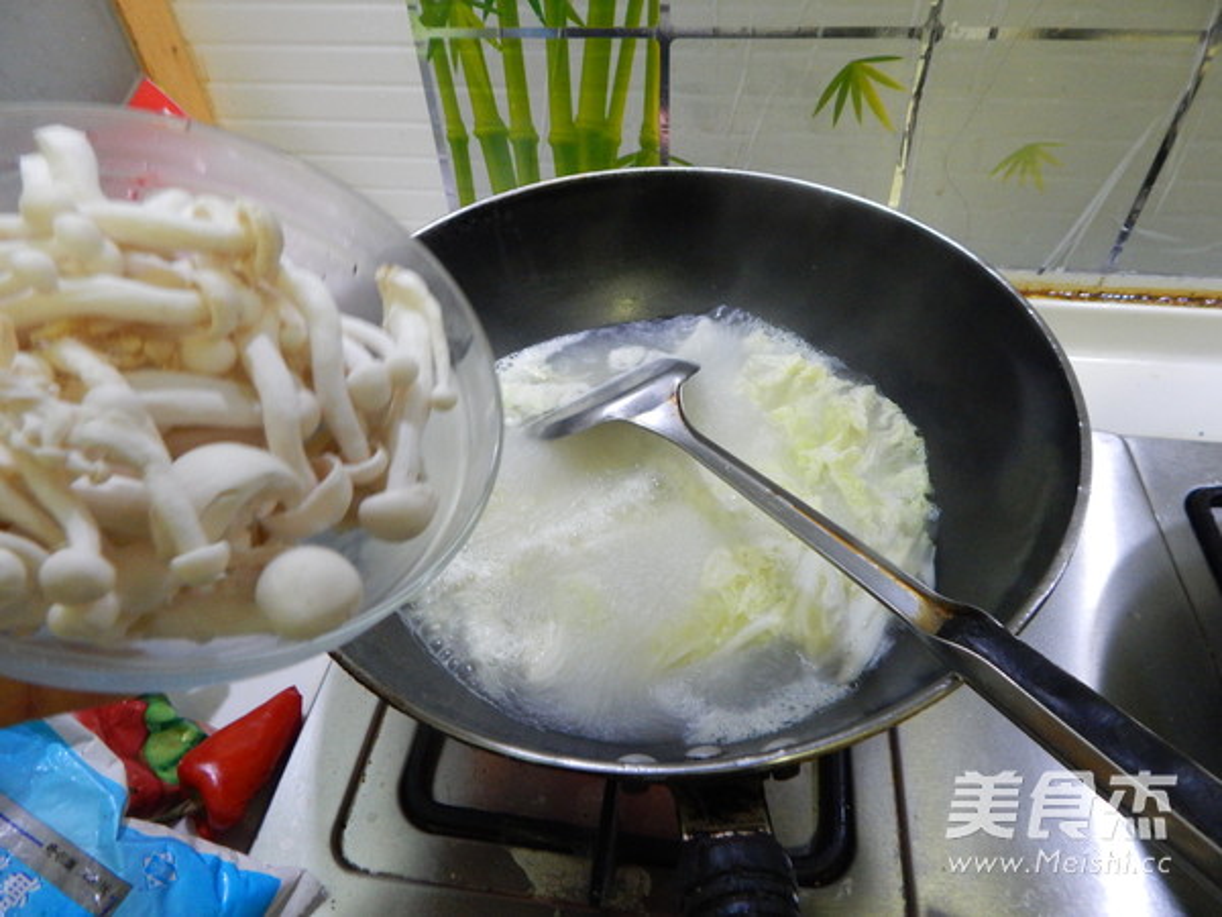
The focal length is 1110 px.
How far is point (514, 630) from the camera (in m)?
0.441
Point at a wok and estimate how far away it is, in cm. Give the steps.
Position in the image: (838, 310)
Edges: (422, 237), (1088, 469)
Size in the image = sqrt((1088 - 422)**2 + (469 - 237)**2) = 705 px
Real size ~ 31.6 cm
Distance = focal length * real size / size in the image = 1110 * 31.6 / 705 = 49.8 cm
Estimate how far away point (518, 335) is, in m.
0.549
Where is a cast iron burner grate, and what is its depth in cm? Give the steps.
Position in the image: (607, 822)
Edges: (400, 805), (852, 838)
Size in the image = sqrt((852 - 400)**2 + (838 - 805)**2) = 453 px
Real size ~ 17.2 cm
Distance = focal length * real size / size in the image = 1110 * 17.2 / 453 = 42.1 cm
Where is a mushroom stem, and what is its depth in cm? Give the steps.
Position in the image: (141, 455)
Edges: (66, 339), (214, 579)
Size in the image = sqrt((214 - 66)**2 + (579 - 339)**2) = 282 px
Real size ~ 6.6 cm
Distance = focal length * real size / size in the image = 1110 * 6.6 / 282 = 26.0 cm
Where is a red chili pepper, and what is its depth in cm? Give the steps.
Position in the image: (239, 761)
Edges: (196, 826), (298, 691)
Size in the image = sqrt((298 - 196)**2 + (826 - 691)**2) = 169 px
Real size ~ 6.8 cm
Distance = focal length * real size / size in the image = 1110 * 6.8 / 169 = 44.7 cm
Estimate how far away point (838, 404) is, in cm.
50.4
